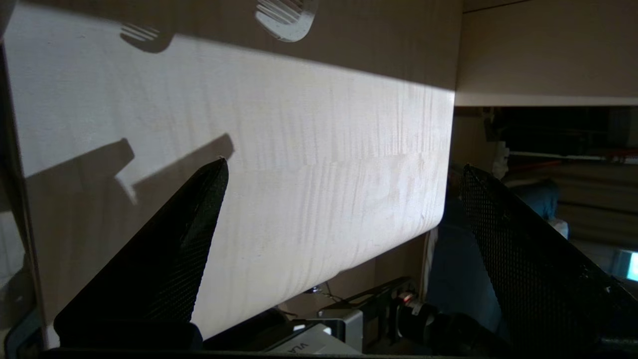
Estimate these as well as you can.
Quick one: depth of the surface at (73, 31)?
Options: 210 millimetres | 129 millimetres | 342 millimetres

129 millimetres

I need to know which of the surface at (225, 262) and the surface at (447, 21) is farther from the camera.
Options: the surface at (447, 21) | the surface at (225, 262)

the surface at (447, 21)

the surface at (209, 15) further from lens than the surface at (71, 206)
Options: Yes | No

Yes

